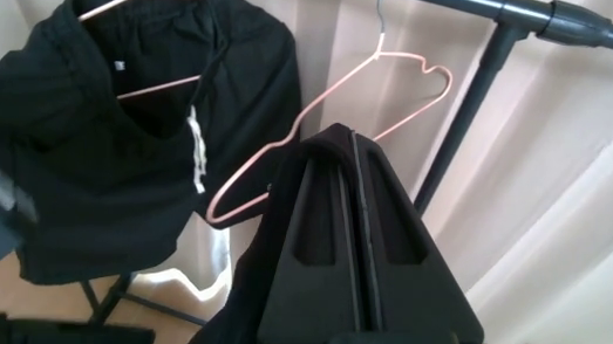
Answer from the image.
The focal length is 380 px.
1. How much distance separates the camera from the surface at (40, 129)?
48cm
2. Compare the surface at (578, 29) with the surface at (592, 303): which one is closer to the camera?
The surface at (578, 29)
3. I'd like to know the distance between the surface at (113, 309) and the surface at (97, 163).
87cm
